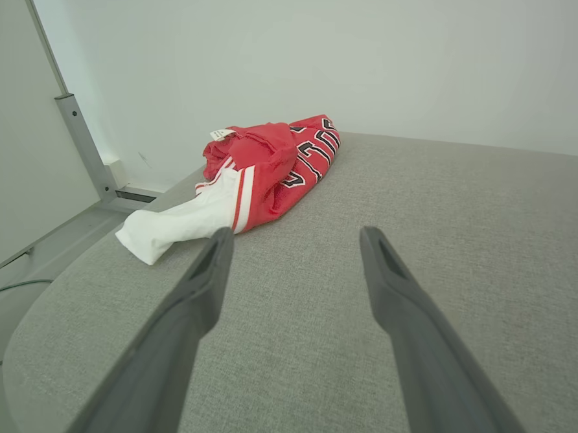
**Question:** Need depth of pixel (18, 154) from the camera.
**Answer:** Roughly 69.0cm from the viewpoint.

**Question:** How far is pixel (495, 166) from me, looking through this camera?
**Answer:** Close to 36.8cm.

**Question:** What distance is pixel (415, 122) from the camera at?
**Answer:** Roughly 61.7cm from the viewpoint.

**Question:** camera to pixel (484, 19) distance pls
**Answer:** Estimated at 50.1cm.

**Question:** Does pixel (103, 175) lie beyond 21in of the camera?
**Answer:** yes

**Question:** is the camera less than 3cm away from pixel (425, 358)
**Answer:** no

